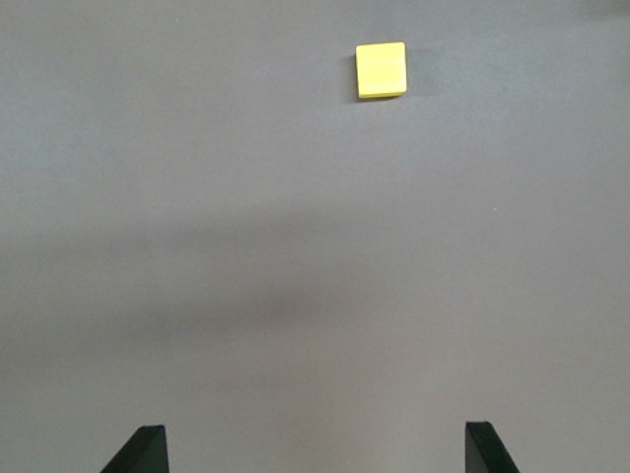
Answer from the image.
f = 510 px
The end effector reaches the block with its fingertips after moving 48 millimetres to the right, 200 millimetres up and 381 millimetres forward.
